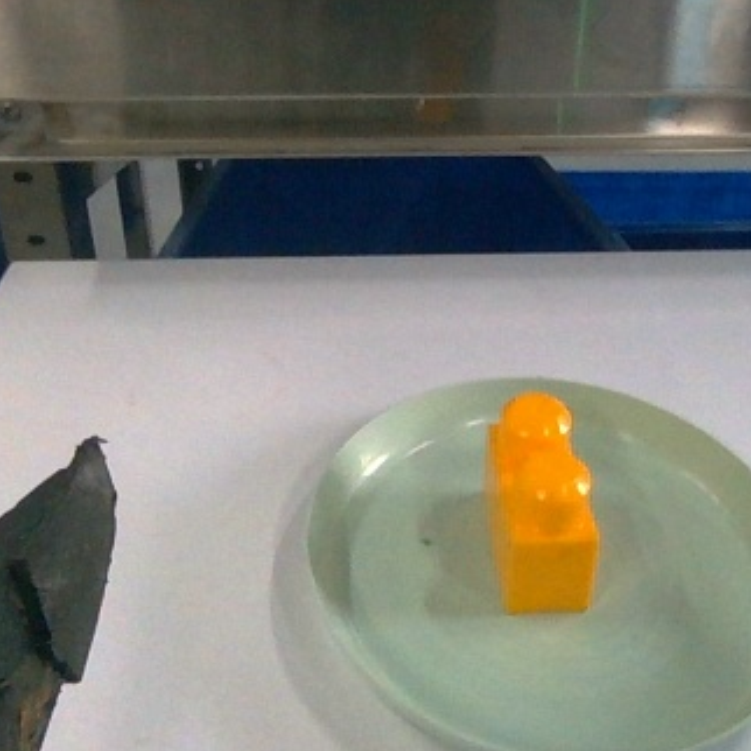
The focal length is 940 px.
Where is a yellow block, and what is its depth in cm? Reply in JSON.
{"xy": [542, 500], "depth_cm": 31.0}
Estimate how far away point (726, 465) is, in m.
0.380
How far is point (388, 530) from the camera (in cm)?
36.3
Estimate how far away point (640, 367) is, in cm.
47.0
